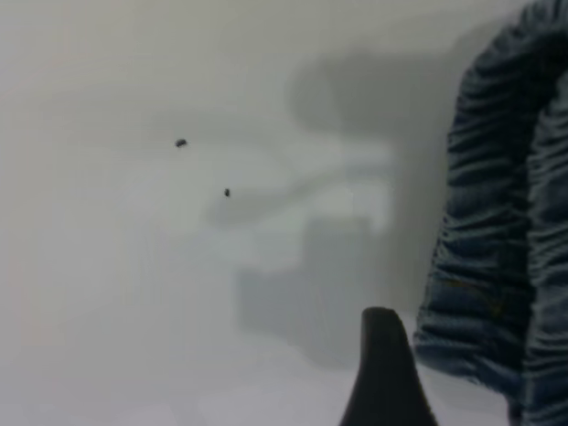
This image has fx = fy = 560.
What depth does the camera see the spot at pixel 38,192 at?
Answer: 20.7 centimeters.
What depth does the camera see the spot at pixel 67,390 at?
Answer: 20.2 centimeters.
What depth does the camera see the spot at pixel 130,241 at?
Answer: 20.2 centimeters.
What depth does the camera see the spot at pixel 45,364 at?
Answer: 20.3 centimeters.
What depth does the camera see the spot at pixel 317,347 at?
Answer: 19.2 centimeters.
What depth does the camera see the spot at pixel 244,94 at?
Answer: 20.0 centimeters.
